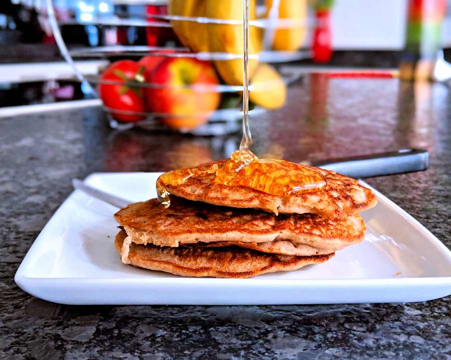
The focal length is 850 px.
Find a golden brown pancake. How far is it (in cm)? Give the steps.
Pixel: (236, 228)
Opposite edges: (116, 220), (363, 236)
Size in pixels = √((363 − 116)² + (236 − 220)²) = 248 px
Real size ≈ 11.7 cm
Depth = focal length × real size ÷ size in pixels = 850 × 11.7 ÷ 248 = 40.1 cm
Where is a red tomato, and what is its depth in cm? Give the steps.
Pixel: (124, 90)
Opposite edges: (121, 60), (127, 122)
Size in pixels = √((127 − 121)² + (122 − 60)²) = 62 px
Real size ≈ 5.5 cm
Depth = focal length × real size ÷ size in pixels = 850 × 5.5 ÷ 62 = 75.4 cm
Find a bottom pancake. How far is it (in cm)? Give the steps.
Pixel: (211, 260)
Opposite edges: (118, 251), (332, 255)
Size in pixels = √((332 − 118)² + (255 − 251)²) = 214 px
Real size ≈ 10.1 cm
Depth = focal length × real size ÷ size in pixels = 850 × 10.1 ÷ 214 = 40.1 cm
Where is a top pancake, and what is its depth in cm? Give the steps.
Pixel: (244, 196)
Opposite edges: (157, 184), (376, 201)
Size in pixels = √((376 − 157)² + (201 − 184)²) = 220 px
Real size ≈ 10.7 cm
Depth = focal length × real size ÷ size in pixels = 850 × 10.7 ÷ 220 = 41.3 cm
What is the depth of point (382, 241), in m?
0.452
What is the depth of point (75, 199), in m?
0.490
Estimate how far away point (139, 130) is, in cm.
80.0
